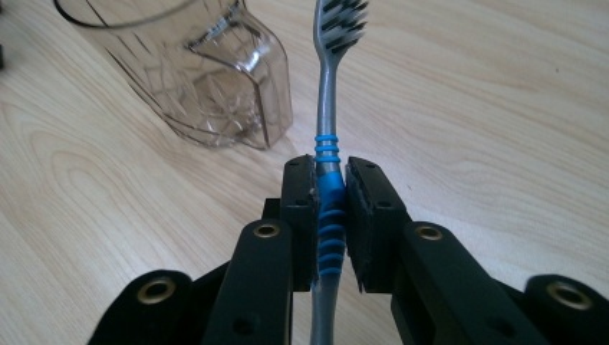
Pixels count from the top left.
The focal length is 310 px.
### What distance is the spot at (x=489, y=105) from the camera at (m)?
Around 0.201 m.

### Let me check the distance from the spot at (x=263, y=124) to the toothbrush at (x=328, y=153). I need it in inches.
The distance is about 2.4 in.

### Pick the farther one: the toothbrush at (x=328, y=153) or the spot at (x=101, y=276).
the spot at (x=101, y=276)

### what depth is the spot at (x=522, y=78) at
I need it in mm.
Around 207 mm.

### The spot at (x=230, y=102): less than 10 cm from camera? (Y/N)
N

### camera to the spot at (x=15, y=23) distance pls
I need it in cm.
That's 28.3 cm.

